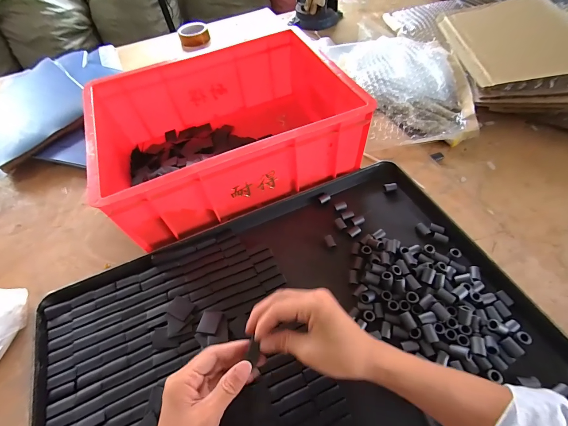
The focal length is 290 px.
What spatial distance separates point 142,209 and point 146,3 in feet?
6.348

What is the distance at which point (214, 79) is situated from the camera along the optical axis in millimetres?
565

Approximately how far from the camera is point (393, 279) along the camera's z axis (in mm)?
387

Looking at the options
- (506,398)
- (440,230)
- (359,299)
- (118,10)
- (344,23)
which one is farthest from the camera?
(118,10)

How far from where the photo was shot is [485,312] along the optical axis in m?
0.368

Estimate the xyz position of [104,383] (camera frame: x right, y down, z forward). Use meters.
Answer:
(-0.216, 0.205, 0.352)

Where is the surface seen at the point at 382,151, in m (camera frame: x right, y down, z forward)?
(0.183, -0.115, 0.547)

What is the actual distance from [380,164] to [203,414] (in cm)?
43.1

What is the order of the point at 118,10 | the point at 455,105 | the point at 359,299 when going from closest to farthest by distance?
the point at 359,299 → the point at 455,105 → the point at 118,10

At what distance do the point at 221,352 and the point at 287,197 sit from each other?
26.6cm

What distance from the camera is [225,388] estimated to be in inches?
10.92

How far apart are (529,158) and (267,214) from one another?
0.471 m

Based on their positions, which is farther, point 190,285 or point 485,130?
point 485,130

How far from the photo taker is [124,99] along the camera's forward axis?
54.2 centimetres

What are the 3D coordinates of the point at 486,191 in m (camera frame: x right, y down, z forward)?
(0.344, -0.036, 0.500)

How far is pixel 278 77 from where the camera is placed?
61.8 cm

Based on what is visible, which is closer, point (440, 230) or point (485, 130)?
point (440, 230)

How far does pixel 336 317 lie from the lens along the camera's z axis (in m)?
0.275

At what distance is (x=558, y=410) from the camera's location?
0.244 m

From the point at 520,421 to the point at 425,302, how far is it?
0.465 feet

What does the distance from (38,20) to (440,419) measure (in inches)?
97.25

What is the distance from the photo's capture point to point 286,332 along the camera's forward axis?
0.297 metres
